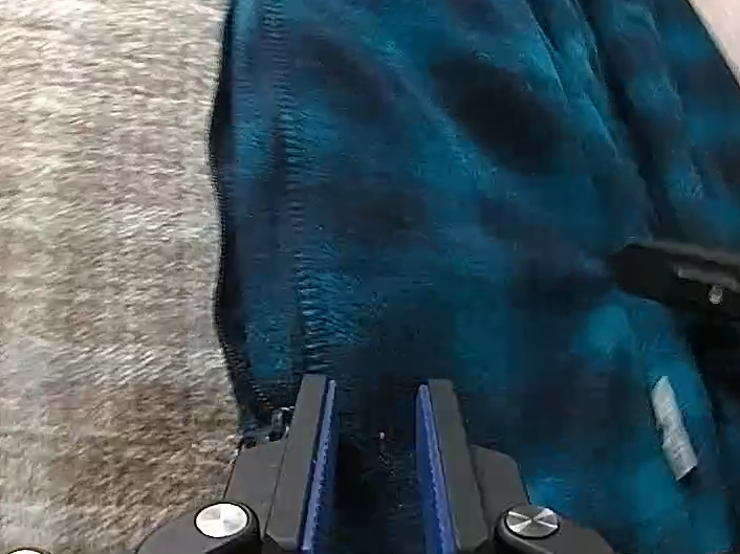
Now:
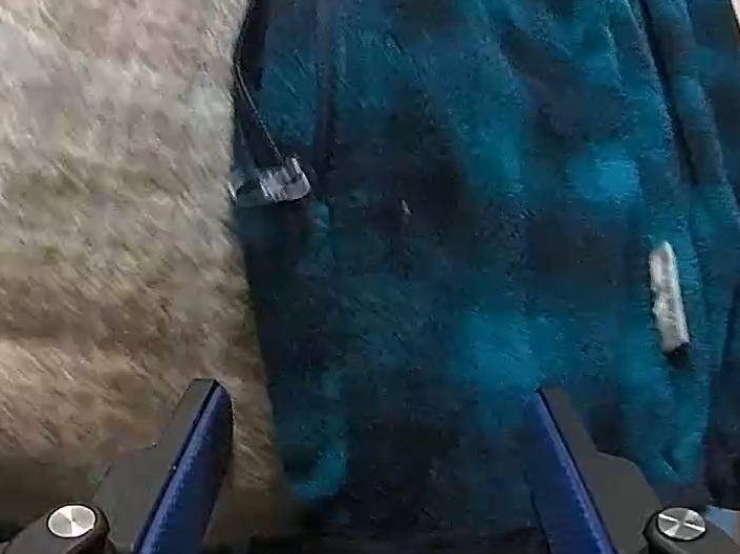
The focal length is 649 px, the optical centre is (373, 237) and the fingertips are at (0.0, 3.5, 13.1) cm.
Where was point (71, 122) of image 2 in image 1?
[88, 407]
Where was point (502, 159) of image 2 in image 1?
[485, 344]
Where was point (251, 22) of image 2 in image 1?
[224, 274]
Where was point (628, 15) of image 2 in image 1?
[602, 135]
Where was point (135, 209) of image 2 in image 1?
[156, 469]
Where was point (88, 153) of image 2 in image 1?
[107, 430]
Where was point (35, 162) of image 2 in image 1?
[65, 448]
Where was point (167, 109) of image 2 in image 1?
[165, 378]
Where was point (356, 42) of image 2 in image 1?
[317, 285]
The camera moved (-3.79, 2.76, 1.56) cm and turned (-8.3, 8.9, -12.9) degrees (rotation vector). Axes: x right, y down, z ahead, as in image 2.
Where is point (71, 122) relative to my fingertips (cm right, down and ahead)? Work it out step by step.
Match in image 1: (88, 407)
Lens distortion: too large to triangulate
Depth by eye ≈ 12.7 cm
Right of the camera ≈ -6.5 cm
Down from the camera ≈ -2.5 cm
From the fingertips = (right, down, depth) - fingertips = (-6.5, -2.5, 12.7) - (0.0, 3.5, 13.1) = (-6.5, -6.0, -0.4) cm
Between the fingers? no
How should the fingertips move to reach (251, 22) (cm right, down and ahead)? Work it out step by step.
Match in image 1: (224, 274)
Lens distortion: small
Without the rotation = (224, 274) rotated by (8.3, -8.9, 12.9) degrees = (118, 132)
Shift in x = 118 - 251 = -133 px
Pixels from centre = 118 - 373 = -255 px
Depth = (focal length · move right - pixels from centre · move ahead) / shift = (649 · (-3.79) - (-255) · 1.56) / (-133) = (-2459.71 - (-397.8)) / (-133) = -2061.91 / (-133) = 15.5 cm
Right of the camera ≈ -3.1 cm
Down from the camera ≈ -5.4 cm
From the fingertips = (right, down, depth) - fingertips = (-3.1, -5.4, 15.5) - (0.0, 3.5, 13.1) = (-3.1, -8.9, 2.4) cm
Between the fingers? no
